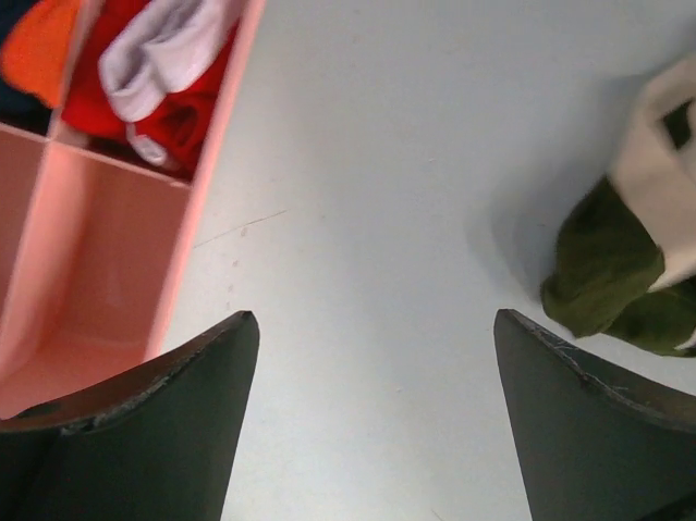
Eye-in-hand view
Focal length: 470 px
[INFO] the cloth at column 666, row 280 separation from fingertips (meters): 0.22
